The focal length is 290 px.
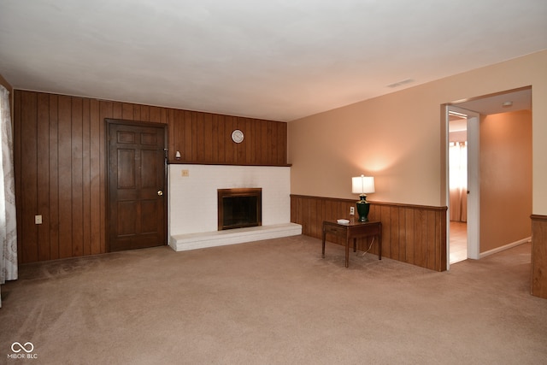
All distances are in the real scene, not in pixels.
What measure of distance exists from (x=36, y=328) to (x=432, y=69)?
14.6 ft

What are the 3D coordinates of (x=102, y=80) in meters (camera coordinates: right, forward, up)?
(-2.11, 3.62, 1.26)

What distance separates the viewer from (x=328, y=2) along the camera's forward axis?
200cm

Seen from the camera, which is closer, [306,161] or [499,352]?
[499,352]

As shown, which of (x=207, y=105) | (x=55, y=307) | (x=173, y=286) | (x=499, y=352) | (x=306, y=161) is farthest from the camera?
(x=306, y=161)

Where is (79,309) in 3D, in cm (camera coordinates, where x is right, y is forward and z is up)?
(-174, 261, -113)

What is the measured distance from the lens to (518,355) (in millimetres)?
1922

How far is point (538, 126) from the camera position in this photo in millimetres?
2789

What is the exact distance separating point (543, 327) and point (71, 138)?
225 inches

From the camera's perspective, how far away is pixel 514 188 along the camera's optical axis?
4855 millimetres

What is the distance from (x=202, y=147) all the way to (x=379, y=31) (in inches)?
147

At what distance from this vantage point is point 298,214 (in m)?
6.02

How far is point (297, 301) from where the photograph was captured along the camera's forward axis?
2.76 meters

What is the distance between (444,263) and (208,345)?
9.90 ft

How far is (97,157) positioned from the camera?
4.48 m

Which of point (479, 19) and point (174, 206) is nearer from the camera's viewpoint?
point (479, 19)

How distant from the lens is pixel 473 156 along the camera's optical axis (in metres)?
4.27

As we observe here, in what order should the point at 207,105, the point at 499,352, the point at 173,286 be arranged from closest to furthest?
1. the point at 499,352
2. the point at 173,286
3. the point at 207,105

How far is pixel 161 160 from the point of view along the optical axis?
16.4ft

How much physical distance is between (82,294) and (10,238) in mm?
1225

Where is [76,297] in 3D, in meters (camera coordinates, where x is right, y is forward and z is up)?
(-1.93, 2.87, -1.12)

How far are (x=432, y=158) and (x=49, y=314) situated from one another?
171 inches

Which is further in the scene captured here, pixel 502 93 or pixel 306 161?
pixel 306 161
